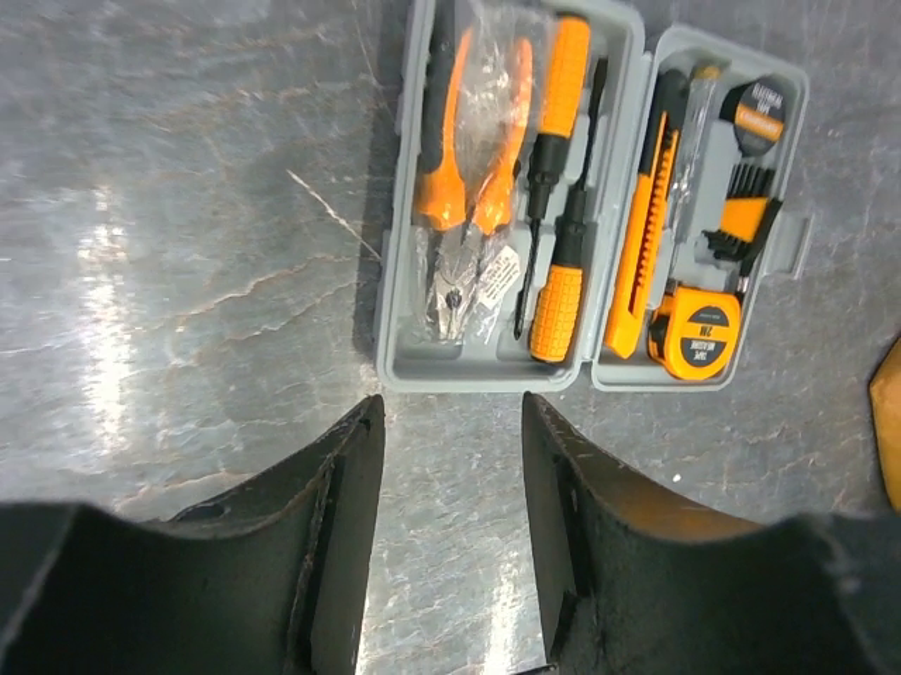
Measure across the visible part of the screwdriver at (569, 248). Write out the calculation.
True span ≈ 15.7 cm
Edge pixels: (547, 360), (606, 62)
Apparent span = √((606 - 547)² + (360 - 62)²) = 304 px
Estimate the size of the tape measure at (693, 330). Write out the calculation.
True span ≈ 5.6 cm
Edge pixels: (687, 378), (699, 290)
Apparent span = √((699 - 687)² + (378 - 290)²) = 89 px
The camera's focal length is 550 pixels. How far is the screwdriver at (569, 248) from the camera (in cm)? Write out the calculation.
Distance = focal length · true span / apparent span = 550 · 15.7 / 304 = 28.4 cm
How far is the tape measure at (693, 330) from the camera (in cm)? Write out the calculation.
Distance = focal length · true span / apparent span = 550 · 5.6 / 89 = 34.6 cm
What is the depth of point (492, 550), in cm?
36.0
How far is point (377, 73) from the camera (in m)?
0.254
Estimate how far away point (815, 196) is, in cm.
39.0
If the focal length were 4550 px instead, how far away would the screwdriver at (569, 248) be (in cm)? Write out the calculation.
Distance = focal length · true span / apparent span = 4550 · 15.7 / 304 = 235.0 cm
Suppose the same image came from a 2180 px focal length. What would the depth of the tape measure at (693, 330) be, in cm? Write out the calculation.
Distance = focal length · true span / apparent span = 2180 · 5.6 / 89 = 137.2 cm
